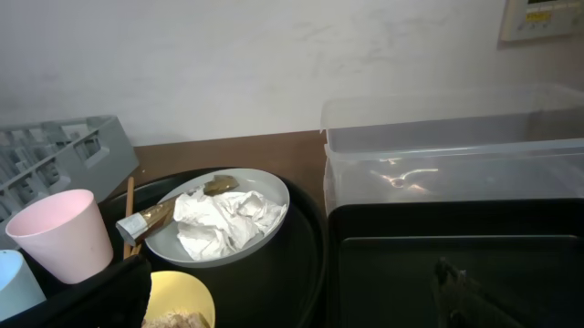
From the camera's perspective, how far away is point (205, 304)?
244 mm

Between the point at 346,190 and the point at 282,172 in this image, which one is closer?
the point at 346,190

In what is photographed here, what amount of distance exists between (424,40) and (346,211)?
385 mm

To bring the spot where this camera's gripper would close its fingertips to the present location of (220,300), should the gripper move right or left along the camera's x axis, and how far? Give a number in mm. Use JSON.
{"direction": "left", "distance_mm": 66}

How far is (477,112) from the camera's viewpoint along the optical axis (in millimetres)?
437

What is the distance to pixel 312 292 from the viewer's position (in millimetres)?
277

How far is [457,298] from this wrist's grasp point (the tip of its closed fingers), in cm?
4.8

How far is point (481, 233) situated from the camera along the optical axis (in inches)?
12.19

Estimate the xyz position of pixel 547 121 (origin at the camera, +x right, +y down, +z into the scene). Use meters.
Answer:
(0.367, -0.059, 0.418)

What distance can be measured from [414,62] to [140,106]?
1.823ft

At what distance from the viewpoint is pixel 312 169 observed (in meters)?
0.481

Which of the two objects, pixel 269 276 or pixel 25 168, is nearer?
pixel 269 276

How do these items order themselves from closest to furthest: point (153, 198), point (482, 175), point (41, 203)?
point (482, 175)
point (41, 203)
point (153, 198)

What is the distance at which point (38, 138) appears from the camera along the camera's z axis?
566mm

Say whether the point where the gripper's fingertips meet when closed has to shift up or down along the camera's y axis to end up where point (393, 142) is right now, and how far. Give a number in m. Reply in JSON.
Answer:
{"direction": "up", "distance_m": 0.068}

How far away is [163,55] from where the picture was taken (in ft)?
1.862

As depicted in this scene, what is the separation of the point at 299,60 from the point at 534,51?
0.417 meters

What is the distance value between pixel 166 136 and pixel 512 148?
2.014 ft

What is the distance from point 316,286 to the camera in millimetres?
277

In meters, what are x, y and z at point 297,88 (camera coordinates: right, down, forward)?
(0.017, -0.147, 0.583)

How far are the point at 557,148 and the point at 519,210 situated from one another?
68 millimetres

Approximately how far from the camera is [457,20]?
0.505 meters

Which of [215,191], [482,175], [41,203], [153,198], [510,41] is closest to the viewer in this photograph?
[482,175]

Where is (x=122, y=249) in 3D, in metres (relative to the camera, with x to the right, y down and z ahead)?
(-0.207, 0.107, 0.365)

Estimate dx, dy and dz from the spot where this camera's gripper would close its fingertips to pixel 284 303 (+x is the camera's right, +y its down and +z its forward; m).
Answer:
(-0.005, 0.095, 0.177)

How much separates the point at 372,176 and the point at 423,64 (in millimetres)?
353

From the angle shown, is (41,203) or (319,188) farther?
(319,188)
